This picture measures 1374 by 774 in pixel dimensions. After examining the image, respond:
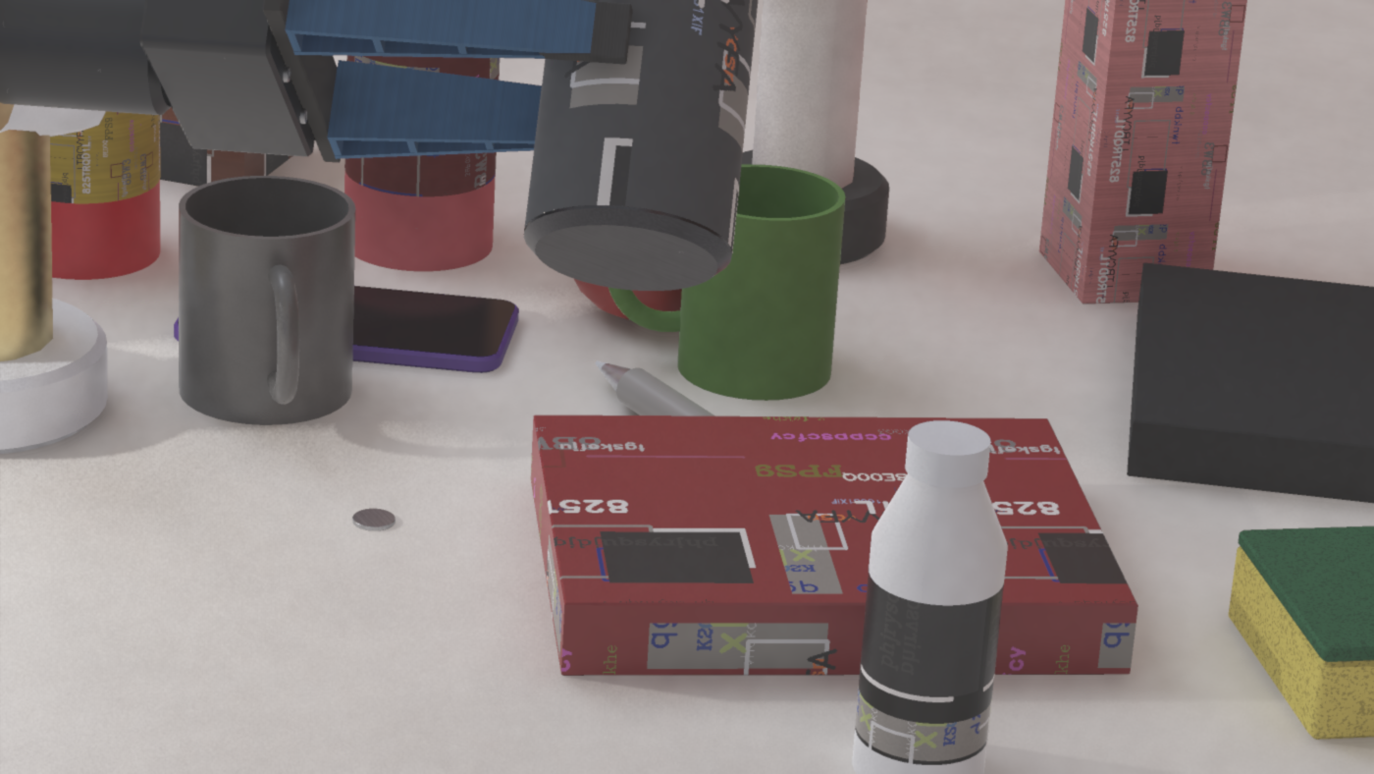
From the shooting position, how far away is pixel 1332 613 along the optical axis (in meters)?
1.38

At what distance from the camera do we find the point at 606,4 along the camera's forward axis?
109.4 cm

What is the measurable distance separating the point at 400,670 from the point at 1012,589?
24.5 cm

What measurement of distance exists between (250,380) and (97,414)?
7.0cm

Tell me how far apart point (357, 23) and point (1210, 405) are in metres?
0.62

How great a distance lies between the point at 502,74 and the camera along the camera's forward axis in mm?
2046

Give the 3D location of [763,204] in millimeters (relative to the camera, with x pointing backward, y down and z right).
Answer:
(-1675, -87, 36)

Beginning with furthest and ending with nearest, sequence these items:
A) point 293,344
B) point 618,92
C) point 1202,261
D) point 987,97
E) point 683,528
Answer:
point 987,97 → point 1202,261 → point 293,344 → point 683,528 → point 618,92

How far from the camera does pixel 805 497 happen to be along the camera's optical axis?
4.825 ft

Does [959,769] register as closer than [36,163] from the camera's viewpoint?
Yes

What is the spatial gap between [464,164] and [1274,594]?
520 mm

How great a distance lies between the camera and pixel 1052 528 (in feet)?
4.78

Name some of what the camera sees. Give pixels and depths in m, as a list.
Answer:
- bottle [932,612]: 1.280 m

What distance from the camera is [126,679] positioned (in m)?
1.36

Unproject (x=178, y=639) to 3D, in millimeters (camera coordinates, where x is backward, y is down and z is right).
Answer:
(-1393, 100, -202)

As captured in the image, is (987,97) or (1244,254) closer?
(1244,254)

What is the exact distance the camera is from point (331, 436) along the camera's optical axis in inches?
62.05

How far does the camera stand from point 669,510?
1452mm
